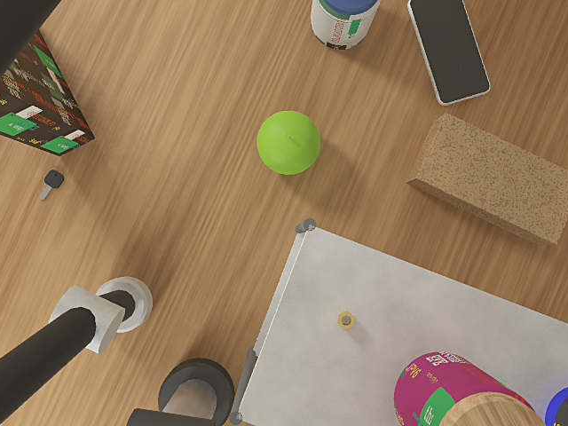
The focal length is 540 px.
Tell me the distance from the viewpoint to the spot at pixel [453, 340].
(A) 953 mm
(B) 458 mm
B

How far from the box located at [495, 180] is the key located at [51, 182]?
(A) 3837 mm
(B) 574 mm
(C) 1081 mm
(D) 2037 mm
B

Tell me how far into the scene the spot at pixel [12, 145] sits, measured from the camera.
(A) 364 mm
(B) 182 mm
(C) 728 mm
C

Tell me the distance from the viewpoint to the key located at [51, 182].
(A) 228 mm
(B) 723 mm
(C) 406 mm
B

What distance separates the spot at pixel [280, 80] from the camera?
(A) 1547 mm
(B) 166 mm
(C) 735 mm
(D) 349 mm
C

